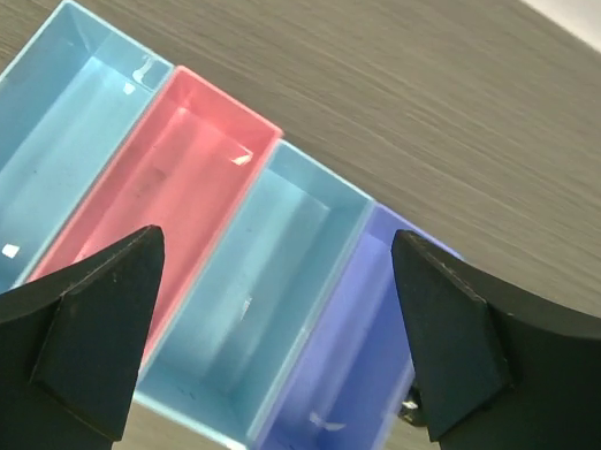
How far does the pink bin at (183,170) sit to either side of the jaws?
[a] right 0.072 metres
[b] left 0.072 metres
[b]
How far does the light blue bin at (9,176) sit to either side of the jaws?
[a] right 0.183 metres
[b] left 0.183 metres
[b]
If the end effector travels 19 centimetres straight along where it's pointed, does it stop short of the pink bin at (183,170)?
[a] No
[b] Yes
[a]
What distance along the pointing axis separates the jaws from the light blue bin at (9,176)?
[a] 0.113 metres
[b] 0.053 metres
[a]
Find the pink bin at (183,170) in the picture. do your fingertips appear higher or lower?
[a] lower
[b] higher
[a]
